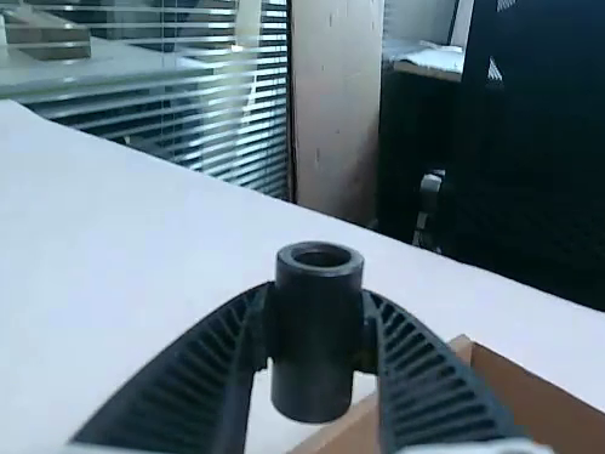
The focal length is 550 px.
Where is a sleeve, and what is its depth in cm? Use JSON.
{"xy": [318, 285], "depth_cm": 11.5}
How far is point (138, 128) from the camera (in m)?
0.878
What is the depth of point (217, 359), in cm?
10.0
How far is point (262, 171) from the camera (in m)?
1.145
